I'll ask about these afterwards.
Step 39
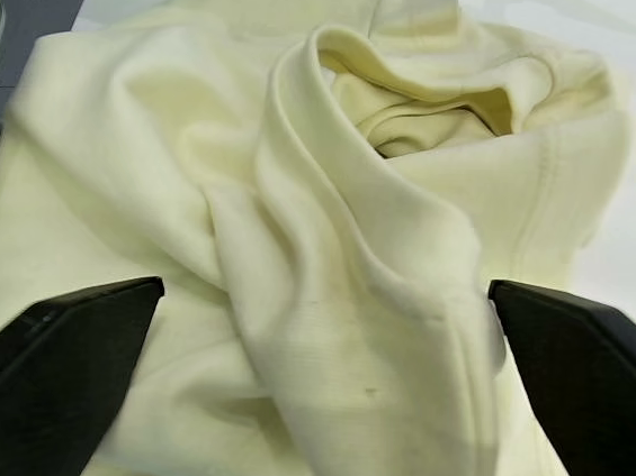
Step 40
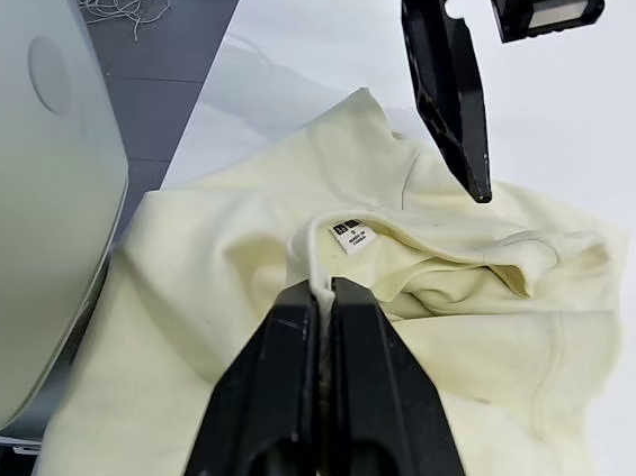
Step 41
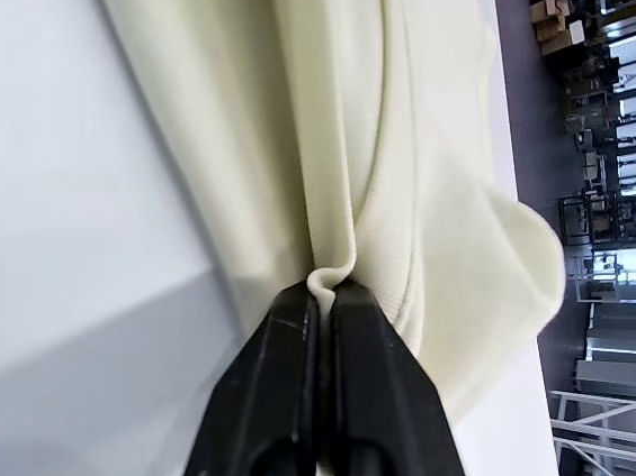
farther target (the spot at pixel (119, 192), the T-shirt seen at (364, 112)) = The T-shirt seen at (364, 112)
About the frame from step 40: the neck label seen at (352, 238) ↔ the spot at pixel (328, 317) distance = 2.9 inches
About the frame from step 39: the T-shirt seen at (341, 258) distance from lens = 3.5 inches
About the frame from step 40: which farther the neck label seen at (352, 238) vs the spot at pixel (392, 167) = The spot at pixel (392, 167)
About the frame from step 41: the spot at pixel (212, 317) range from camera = 3.2 inches
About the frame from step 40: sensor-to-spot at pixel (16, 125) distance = 3.5 inches
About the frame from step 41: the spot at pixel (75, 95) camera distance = 2.7 inches
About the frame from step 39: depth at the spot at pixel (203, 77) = 5.0 inches
